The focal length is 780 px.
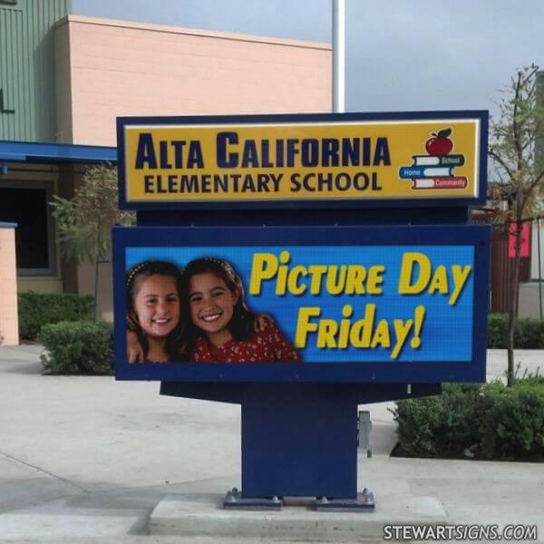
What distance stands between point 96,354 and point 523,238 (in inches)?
448

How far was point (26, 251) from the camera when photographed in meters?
20.8

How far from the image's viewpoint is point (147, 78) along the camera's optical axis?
21891 millimetres

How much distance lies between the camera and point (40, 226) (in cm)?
2103

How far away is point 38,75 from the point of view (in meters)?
21.2

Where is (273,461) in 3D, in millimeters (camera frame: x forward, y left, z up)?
(5445, -10, -1328)

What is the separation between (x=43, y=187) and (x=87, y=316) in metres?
4.24

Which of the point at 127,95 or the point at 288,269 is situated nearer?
the point at 288,269

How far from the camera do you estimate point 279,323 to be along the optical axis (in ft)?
16.6

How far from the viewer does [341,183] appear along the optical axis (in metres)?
5.19

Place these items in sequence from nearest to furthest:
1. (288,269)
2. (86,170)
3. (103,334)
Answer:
(288,269) → (103,334) → (86,170)

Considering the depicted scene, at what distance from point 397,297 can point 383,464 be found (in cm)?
273

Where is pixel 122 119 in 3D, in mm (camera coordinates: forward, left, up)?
(5227, 1001, 1026)

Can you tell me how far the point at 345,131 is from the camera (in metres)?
5.17

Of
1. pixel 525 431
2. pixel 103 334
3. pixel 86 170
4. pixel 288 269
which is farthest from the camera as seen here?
pixel 86 170

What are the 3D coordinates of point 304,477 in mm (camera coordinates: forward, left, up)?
(5438, -225, -1434)

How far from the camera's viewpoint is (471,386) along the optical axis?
8.09 m

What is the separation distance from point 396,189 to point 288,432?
1.83m

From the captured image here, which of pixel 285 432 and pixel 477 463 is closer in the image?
pixel 285 432

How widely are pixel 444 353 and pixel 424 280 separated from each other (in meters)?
0.49

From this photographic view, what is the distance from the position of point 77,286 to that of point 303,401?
15.9 m

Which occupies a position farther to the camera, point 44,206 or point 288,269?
point 44,206

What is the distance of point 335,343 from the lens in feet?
16.6
